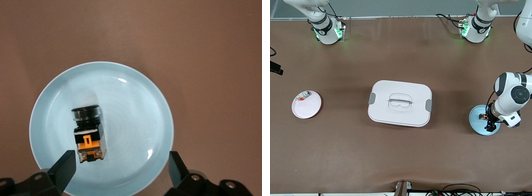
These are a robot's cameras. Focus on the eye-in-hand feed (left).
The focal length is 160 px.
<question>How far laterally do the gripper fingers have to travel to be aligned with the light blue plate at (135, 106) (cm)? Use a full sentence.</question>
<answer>In the left-right direction, the light blue plate at (135, 106) is displaced from the claw by 1.4 centimetres to the right.</answer>
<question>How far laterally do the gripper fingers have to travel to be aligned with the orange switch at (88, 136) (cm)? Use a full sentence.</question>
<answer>In the left-right direction, the orange switch at (88, 136) is displaced from the claw by 4.2 centimetres to the left.</answer>
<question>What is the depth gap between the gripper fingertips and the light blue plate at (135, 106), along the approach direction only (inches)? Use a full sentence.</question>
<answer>Ignoring sideways offset, the light blue plate at (135, 106) is ahead of the fingertips along the approach axis by 2.4 inches.</answer>
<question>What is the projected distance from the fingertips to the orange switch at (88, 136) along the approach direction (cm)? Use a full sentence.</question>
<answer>The approach depth from the fingertips to the orange switch at (88, 136) is about 2.5 centimetres.</answer>
